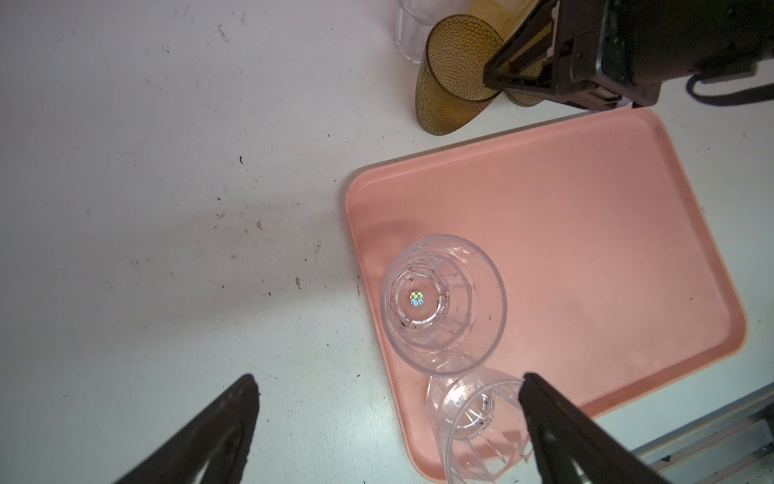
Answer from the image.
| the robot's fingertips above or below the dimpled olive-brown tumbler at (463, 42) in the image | Below. |
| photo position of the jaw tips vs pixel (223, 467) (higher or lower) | Higher. |
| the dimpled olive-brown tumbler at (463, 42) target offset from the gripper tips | Right: 6.5 centimetres / up: 12.3 centimetres / forward: 21.6 centimetres. |
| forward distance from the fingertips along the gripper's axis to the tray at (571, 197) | 21.9 centimetres. |
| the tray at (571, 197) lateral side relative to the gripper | Right. |
